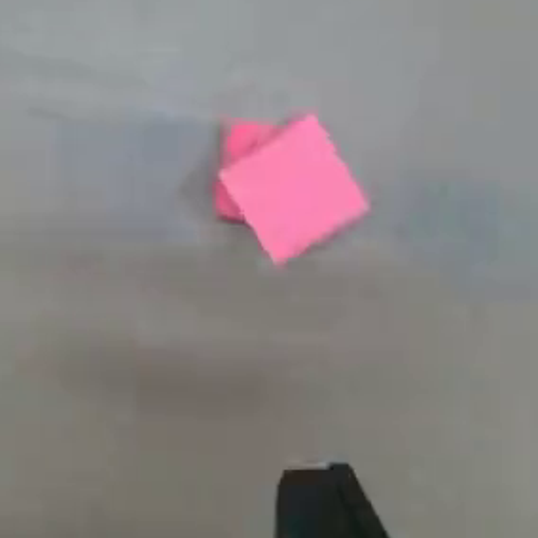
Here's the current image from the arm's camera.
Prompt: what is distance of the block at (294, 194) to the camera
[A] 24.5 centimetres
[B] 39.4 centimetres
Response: B

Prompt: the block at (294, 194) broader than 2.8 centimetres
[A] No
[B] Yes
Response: B

